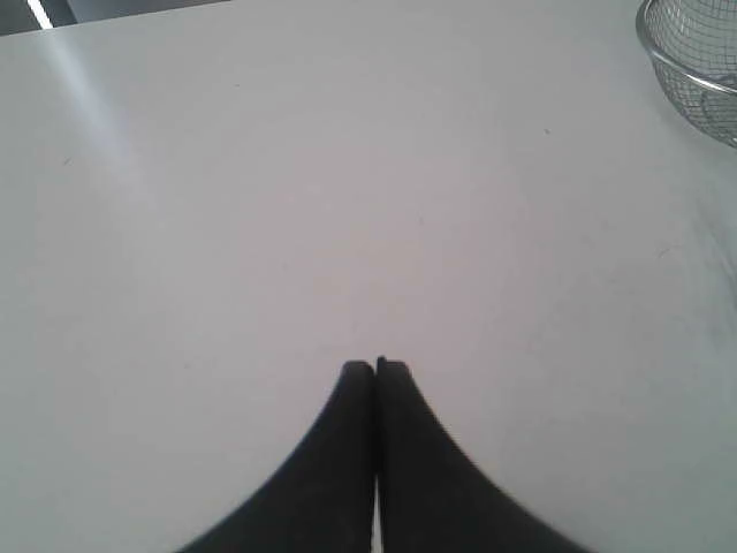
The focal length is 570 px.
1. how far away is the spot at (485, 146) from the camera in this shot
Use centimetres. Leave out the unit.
39.7
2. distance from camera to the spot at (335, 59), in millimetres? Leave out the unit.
522
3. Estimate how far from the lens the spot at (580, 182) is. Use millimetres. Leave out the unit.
356
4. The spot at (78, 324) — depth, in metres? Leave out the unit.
0.318
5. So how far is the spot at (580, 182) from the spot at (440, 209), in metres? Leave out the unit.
0.089
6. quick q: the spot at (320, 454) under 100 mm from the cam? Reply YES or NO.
YES
